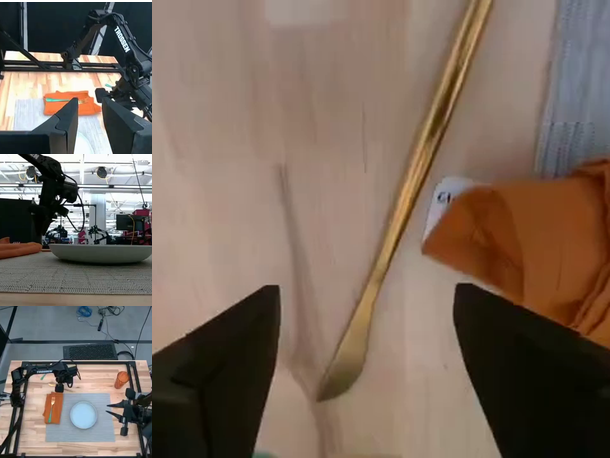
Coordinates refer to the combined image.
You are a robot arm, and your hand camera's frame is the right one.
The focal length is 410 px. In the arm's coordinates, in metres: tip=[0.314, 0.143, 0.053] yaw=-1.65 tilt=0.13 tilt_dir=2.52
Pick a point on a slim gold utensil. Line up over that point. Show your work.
Slim gold utensil: at (413, 191)
Spot straight below the gripper: (370, 218)
Error right in the picture ≈ 0.015 m
Error up in the picture ≈ 0.012 m
Picture right, in the arm's axes = (cos(yaw), sin(yaw)) = (cos(-1.65), sin(-1.65)) = (-0.079, -0.997)
Picture up, in the arm's axes = (-sin(yaw), cos(yaw)) = (0.997, -0.079)
Move = error right * picture right + error up * picture up = 0.015 * (-0.079, -0.997) + 0.012 * (0.997, -0.079) = (0.011, -0.016) m
New position = tip + move = (0.314, 0.143) + (0.011, -0.016) = (0.325, 0.127) m
Distance to move = sqrt(0.011^2 + (-0.016)^2) = 0.019 m
Lined up before moving (within 0.02 m)? 0.019 < 0.02, so yes
